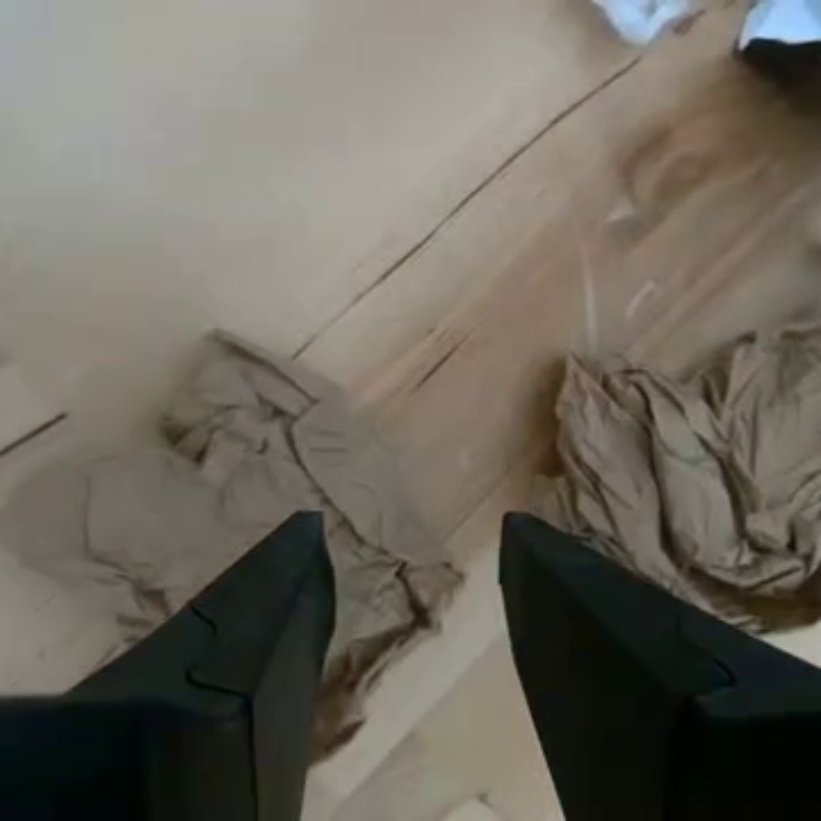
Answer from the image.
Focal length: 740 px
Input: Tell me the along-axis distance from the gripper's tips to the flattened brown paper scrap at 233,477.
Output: 2.8 centimetres.
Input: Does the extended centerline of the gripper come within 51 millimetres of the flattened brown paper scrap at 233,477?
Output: Yes.
